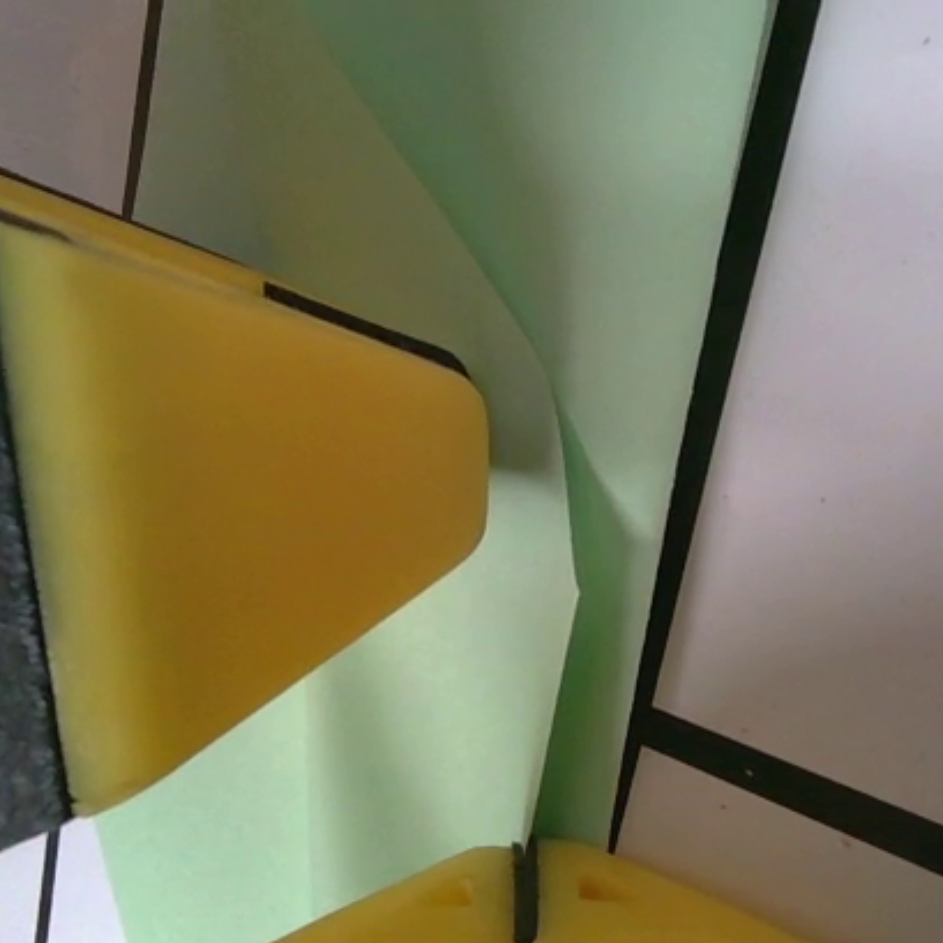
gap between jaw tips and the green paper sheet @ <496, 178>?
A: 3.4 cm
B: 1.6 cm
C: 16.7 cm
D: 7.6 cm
D
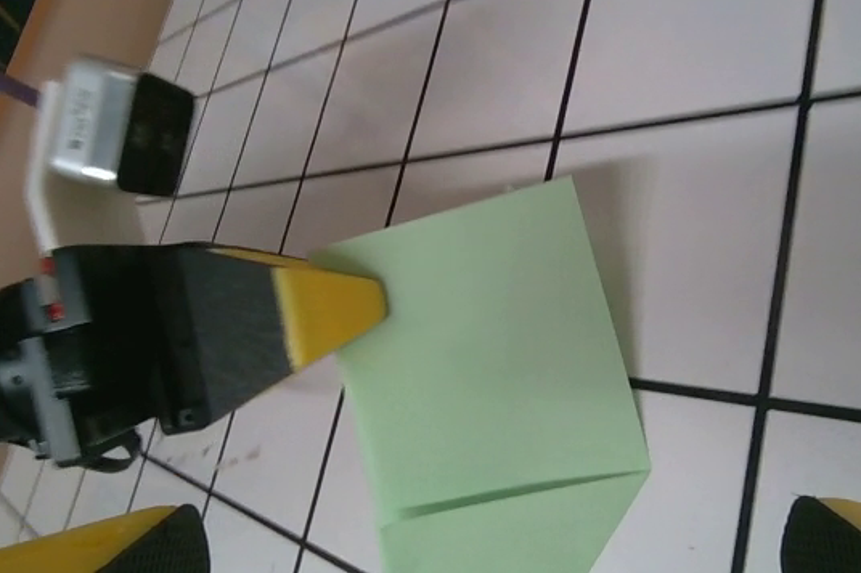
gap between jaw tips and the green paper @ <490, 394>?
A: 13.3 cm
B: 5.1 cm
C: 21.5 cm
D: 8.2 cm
A
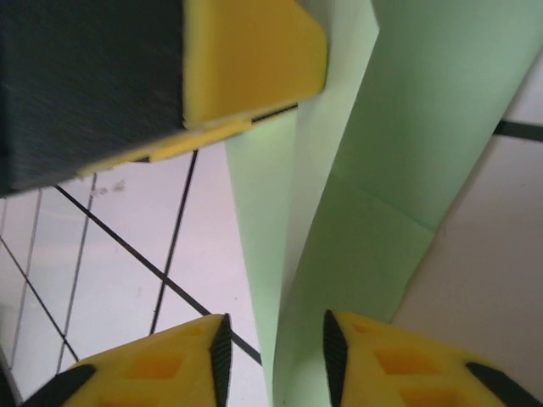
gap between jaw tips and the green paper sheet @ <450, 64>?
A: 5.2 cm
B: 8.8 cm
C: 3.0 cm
B
